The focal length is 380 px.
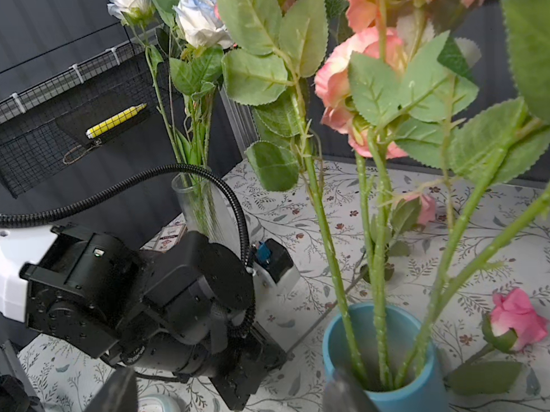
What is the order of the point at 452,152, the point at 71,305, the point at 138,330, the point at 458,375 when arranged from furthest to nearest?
the point at 458,375, the point at 138,330, the point at 71,305, the point at 452,152

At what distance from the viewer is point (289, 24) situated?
0.752 feet

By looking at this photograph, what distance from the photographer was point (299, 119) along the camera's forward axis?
24.5cm

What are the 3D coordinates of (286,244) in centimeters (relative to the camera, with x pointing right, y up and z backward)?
(1.6, -6.4, -71.0)

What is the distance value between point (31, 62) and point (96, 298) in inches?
23.04

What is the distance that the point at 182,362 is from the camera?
0.33m

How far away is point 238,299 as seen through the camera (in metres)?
0.30

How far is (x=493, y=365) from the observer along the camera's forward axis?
17.44 inches

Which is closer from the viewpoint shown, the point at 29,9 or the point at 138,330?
the point at 138,330

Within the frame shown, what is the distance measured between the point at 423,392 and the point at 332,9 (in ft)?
0.76

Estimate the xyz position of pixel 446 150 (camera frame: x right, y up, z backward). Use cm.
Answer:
(8.8, 2.8, -20.8)

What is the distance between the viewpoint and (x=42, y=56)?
657 millimetres

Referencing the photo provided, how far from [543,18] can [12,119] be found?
765 millimetres

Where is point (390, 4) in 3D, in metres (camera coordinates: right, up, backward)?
(0.059, 0.100, -0.198)

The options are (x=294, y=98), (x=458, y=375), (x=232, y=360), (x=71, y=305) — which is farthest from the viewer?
(x=458, y=375)

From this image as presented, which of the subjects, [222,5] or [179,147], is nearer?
[222,5]

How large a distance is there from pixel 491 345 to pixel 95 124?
657mm

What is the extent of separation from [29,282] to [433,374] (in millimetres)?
279

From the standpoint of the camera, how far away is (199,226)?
1.992 feet

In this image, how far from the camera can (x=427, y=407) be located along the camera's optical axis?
252mm

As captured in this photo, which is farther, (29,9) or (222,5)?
(29,9)

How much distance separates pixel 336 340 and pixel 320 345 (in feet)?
0.86

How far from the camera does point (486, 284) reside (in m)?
0.55
